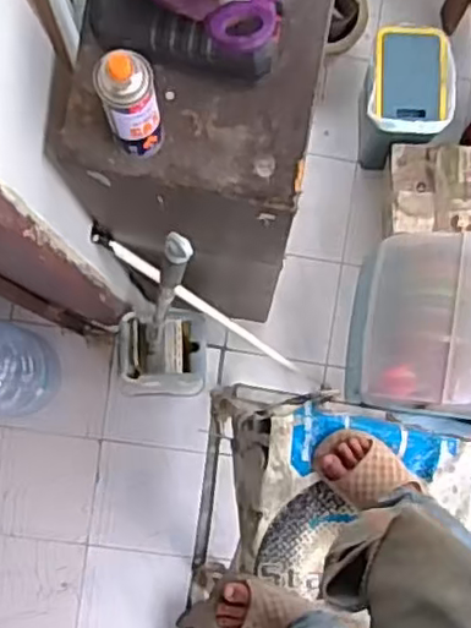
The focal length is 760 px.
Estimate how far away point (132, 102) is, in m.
0.91
